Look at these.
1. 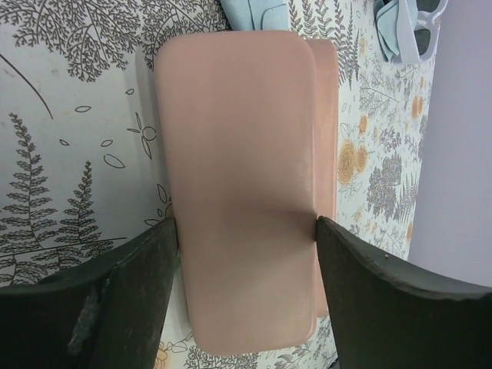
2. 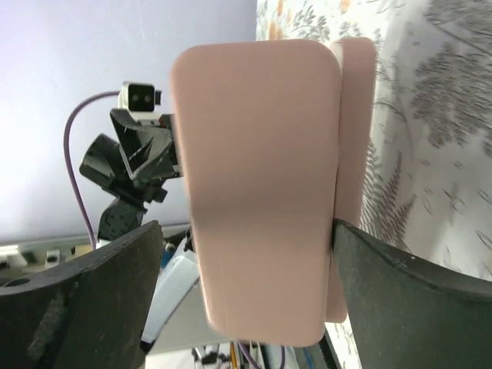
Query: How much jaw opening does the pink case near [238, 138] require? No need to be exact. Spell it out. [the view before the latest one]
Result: eight centimetres
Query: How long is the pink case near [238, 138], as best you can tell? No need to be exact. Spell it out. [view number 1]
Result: fifteen centimetres
